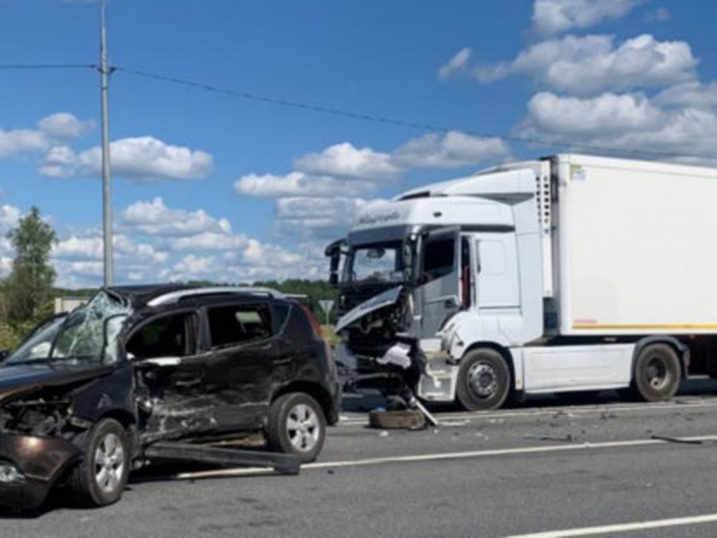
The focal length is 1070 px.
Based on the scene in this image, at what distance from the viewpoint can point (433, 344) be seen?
50.9 feet

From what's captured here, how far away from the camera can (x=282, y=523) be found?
7.90 meters

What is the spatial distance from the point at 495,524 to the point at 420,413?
6.47 metres

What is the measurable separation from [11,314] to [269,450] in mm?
59706

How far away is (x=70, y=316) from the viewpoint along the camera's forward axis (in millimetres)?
9905

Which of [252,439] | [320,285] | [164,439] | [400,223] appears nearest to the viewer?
[164,439]

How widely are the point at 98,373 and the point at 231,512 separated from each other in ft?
5.17

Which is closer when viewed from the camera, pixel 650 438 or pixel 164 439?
pixel 164 439

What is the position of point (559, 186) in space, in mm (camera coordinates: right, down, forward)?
(3131, -1282, 16618)

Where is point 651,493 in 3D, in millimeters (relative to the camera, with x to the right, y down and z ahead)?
(2523, 1934, 9203)

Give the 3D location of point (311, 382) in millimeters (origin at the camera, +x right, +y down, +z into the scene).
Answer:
(-482, 1168, 10948)

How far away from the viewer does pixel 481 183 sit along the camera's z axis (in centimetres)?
1649

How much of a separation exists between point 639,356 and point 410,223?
191 inches

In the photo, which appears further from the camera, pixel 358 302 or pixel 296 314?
pixel 358 302

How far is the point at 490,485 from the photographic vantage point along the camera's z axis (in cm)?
962

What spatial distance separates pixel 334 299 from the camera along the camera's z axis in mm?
17215

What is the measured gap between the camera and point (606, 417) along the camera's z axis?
15.7m

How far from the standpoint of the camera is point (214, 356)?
10.0m

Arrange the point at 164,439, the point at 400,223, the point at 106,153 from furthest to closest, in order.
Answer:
the point at 106,153 → the point at 400,223 → the point at 164,439

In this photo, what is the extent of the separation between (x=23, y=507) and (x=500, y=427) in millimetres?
7805

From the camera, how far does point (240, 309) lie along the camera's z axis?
10588mm

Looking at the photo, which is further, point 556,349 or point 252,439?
point 556,349

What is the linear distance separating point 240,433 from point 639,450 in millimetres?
4643
